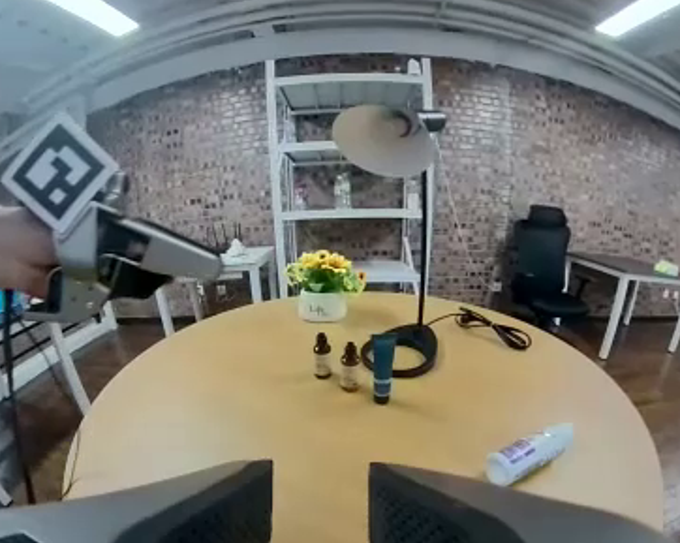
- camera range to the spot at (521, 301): 6.6 feet
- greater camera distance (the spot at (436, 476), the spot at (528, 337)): The spot at (528, 337)
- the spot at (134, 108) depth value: 7.5 feet
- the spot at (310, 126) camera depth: 7.6 feet
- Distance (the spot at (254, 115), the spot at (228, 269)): 4.8 feet
